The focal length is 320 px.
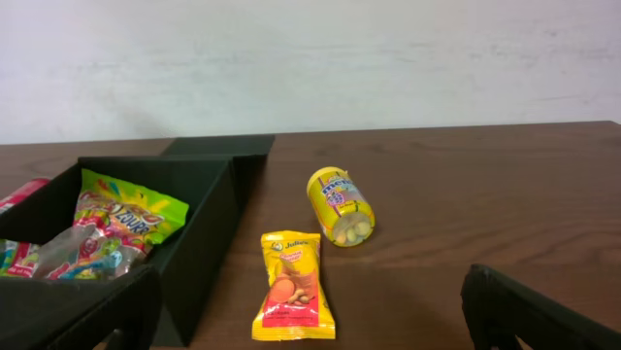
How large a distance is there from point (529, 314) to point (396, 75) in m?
0.543

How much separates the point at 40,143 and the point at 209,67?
40.9 centimetres

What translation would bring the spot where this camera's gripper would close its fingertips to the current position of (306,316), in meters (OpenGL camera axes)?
(-0.001, -0.078, -0.154)

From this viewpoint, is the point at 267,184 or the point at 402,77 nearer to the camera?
the point at 267,184

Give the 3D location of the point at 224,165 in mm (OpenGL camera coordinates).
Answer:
(-91, 9, -344)

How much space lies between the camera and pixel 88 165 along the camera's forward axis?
373 mm

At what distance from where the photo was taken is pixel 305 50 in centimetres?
54.2

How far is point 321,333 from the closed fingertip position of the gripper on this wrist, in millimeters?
176

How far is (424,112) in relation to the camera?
0.590 metres

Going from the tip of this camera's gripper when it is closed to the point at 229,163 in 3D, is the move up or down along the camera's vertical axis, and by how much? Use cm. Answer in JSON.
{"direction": "up", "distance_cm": 4.6}

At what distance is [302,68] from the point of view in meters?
0.558

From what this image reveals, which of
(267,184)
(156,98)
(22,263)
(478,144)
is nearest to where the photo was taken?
(22,263)

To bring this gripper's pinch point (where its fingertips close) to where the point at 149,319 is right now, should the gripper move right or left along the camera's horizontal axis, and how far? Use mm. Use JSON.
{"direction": "left", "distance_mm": 46}

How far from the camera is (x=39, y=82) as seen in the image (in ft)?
1.937

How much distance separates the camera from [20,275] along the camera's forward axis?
26.8 cm

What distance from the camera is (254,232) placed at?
0.371 metres

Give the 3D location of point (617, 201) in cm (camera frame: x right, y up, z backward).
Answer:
(38.0, -3.4, -38.3)

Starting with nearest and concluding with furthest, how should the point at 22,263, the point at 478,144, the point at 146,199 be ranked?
the point at 22,263 → the point at 146,199 → the point at 478,144

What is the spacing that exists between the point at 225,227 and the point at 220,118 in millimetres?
326

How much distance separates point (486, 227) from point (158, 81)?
22.74 inches

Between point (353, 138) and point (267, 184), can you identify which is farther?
point (353, 138)

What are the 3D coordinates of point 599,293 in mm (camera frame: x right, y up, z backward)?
(259, -106, -277)

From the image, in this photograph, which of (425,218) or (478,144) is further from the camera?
(478,144)

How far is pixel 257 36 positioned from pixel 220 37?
0.209 feet

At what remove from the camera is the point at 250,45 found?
54.1 cm

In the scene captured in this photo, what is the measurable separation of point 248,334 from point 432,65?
0.506 meters

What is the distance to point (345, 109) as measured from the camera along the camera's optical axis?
59.4 cm
